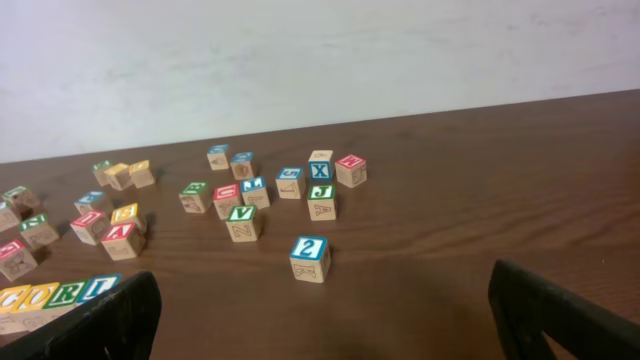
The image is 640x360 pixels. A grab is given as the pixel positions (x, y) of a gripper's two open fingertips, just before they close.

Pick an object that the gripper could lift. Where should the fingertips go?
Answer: [[95, 249], [163, 231]]

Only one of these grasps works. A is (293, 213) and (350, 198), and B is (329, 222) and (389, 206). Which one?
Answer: A

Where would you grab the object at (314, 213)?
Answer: [[303, 209], [346, 208]]

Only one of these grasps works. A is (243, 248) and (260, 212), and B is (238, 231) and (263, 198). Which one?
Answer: A

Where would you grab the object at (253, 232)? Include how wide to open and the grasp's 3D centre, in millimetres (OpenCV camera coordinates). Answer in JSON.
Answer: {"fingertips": [[226, 230], [269, 227]], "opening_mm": 52, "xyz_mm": [-79, 58, 374]}

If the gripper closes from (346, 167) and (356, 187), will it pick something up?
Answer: Yes

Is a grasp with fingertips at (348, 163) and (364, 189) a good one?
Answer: Yes

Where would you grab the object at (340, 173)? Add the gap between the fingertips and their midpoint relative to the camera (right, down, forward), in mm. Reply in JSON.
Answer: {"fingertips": [[337, 185], [369, 170]], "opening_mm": 52, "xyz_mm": [50, -1, 433]}

